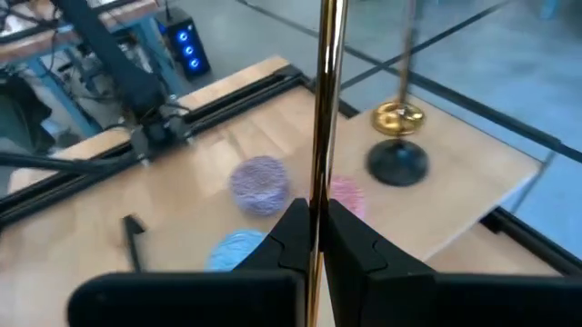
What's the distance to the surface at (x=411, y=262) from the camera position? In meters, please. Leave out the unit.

0.063

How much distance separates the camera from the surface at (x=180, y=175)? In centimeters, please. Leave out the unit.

60.2

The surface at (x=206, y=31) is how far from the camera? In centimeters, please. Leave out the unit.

339.8

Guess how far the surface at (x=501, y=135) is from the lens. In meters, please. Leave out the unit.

1.606

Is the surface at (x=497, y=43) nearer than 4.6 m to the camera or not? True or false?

true

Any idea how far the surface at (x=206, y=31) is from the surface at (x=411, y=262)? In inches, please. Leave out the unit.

149.6

